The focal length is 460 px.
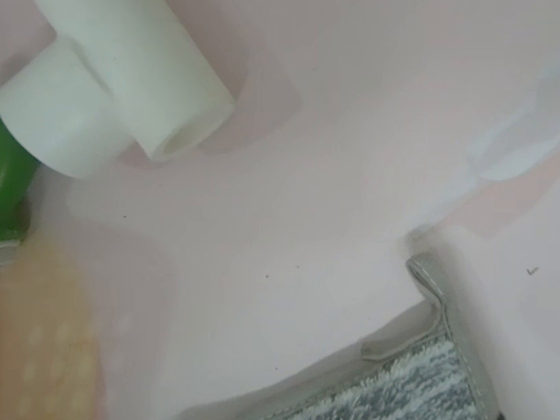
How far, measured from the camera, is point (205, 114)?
165mm

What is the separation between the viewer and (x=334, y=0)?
175 mm

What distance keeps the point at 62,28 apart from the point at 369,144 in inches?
4.17

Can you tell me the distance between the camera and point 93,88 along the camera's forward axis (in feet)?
0.526

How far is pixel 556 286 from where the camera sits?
0.159m

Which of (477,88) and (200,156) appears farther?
(200,156)

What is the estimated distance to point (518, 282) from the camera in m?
0.163

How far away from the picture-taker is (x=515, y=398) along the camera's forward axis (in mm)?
167

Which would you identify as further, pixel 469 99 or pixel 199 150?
pixel 199 150

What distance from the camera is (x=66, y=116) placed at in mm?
164

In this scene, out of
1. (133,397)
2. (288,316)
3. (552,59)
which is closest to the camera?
(552,59)

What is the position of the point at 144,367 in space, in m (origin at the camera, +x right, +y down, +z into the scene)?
(-0.053, 0.061, 0.208)

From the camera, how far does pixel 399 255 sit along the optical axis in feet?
0.574

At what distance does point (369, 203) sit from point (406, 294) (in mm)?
37

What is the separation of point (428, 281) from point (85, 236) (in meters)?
0.141

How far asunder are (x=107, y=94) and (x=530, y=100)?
146 millimetres

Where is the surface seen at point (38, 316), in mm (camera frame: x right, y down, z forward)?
(-97, 41, 219)

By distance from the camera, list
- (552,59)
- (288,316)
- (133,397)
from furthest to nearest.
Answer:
(133,397) → (288,316) → (552,59)

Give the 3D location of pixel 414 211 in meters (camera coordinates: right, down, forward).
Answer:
(0.053, 0.000, 0.172)

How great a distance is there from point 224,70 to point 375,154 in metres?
0.066

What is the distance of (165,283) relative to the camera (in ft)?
0.664

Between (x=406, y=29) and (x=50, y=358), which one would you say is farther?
(x=50, y=358)

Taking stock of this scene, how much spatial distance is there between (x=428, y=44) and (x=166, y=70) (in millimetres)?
92
